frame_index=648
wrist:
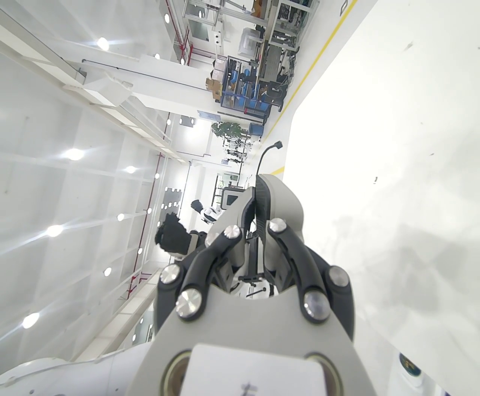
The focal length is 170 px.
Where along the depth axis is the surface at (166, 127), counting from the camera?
Roughly 6.94 m from the viewpoint.
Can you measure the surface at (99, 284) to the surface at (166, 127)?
Best guess: 5.80 m.
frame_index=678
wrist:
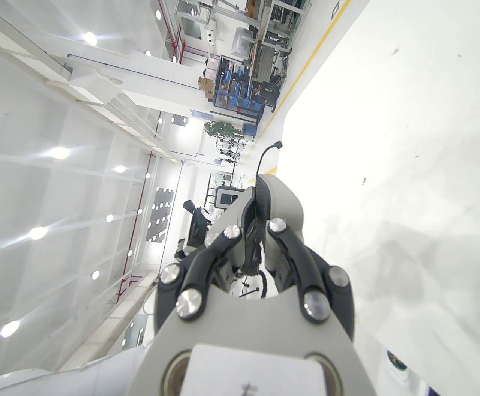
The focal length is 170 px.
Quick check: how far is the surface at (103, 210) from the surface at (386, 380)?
Approximately 7.01 m.
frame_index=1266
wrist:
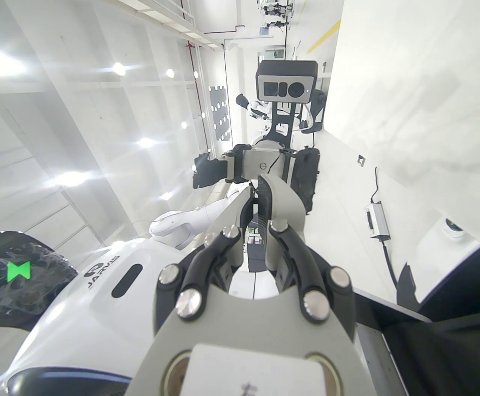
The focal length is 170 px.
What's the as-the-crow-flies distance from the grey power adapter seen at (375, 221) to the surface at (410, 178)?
Best guess: 1.28 m.
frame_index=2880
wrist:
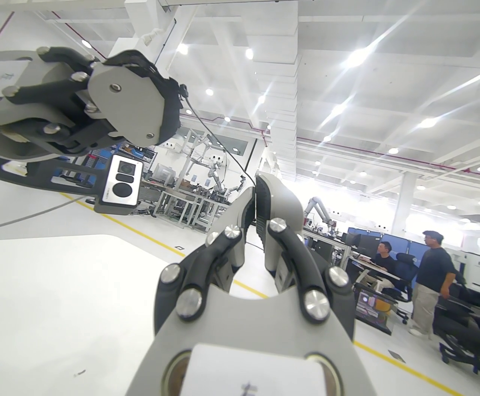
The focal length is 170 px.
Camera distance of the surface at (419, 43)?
The camera is 2.49 m from the surface at (419, 43).
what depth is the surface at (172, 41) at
Approximately 3.19 m.
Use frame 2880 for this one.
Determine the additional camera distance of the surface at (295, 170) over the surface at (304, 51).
Looks like 3.40 m.
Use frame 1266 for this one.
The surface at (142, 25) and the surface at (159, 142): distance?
Straight line: 3.14 m.
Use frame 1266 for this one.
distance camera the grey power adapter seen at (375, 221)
Depth: 1.26 m.
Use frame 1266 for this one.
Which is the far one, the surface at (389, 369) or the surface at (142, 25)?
Farther: the surface at (142, 25)
